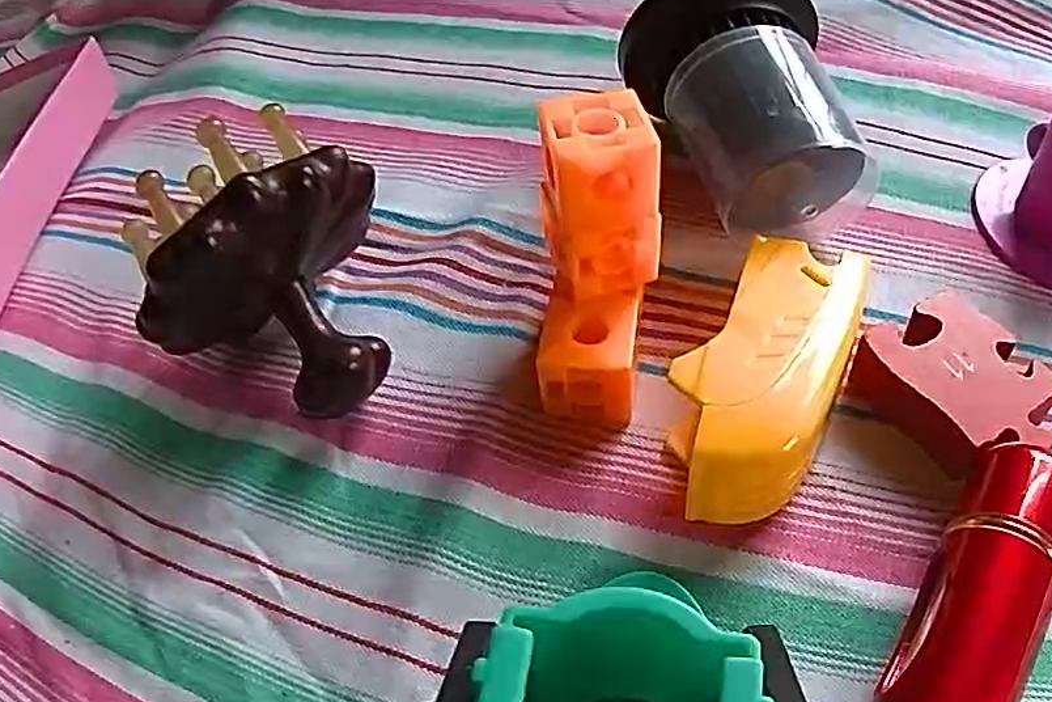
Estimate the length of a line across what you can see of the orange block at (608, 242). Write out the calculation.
Real size ≈ 2.3 cm
Endpoints: (546, 242), (660, 242)
Size in pixels = 660 − 546 = 114 px
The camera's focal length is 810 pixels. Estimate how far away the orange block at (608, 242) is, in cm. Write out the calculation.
Distance = focal length × real size / size in pixels = 810 × 2.3 / 114 = 16.3 cm
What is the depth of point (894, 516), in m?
0.159
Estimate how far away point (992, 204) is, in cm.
20.8
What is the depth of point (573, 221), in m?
0.151
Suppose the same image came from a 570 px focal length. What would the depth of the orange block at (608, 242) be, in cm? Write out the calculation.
Distance = focal length × real size / size in pixels = 570 × 2.3 / 114 = 11.5 cm
